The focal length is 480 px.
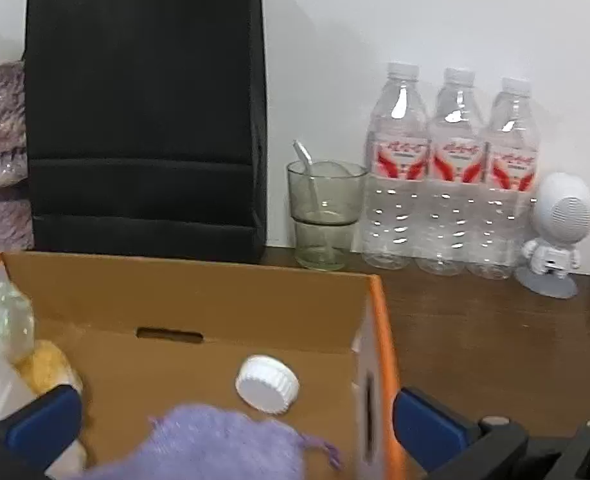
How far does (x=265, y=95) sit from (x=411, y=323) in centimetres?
28.3

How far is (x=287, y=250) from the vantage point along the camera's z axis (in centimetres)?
58.2

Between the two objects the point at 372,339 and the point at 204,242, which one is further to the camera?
the point at 204,242

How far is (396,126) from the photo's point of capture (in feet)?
1.58

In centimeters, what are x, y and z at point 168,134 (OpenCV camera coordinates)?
(-12.0, -10.4, 44.3)

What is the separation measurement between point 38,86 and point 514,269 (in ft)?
1.89

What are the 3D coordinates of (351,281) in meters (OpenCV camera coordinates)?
(0.042, 0.031, 0.356)

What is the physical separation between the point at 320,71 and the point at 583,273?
1.406ft

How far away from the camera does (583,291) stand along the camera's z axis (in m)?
0.51

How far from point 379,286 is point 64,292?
0.27m

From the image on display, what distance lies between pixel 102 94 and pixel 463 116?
373 mm

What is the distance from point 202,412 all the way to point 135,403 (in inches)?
2.54

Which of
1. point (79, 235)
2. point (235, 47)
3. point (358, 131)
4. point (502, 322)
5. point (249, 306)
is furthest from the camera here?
point (358, 131)

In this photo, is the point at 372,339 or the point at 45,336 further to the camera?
the point at 45,336

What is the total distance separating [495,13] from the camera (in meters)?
0.46

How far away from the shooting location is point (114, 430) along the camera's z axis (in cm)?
28.2

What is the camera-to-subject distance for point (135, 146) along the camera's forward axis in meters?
0.45

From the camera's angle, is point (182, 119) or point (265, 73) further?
point (265, 73)

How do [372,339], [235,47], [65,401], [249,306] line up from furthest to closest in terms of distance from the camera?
1. [235,47]
2. [249,306]
3. [372,339]
4. [65,401]

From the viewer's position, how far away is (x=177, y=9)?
1.327 feet

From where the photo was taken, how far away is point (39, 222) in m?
0.48

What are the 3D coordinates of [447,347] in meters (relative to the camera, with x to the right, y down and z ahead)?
(0.136, 0.091, 0.399)

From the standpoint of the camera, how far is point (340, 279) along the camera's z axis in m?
0.36
